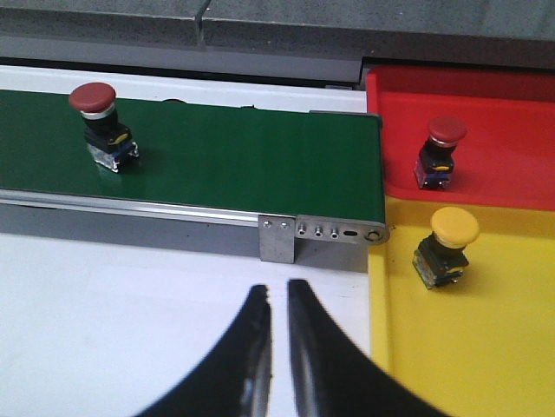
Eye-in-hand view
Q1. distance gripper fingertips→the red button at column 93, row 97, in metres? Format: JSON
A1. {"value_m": 0.321}

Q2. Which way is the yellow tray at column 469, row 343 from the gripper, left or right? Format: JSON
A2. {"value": "right"}

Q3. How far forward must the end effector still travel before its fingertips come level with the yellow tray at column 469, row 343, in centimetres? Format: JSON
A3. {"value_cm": 19.7}

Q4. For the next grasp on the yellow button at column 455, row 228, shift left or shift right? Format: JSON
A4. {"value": "right"}

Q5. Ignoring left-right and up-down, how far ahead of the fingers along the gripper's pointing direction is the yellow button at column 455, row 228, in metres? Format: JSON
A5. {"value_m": 0.219}

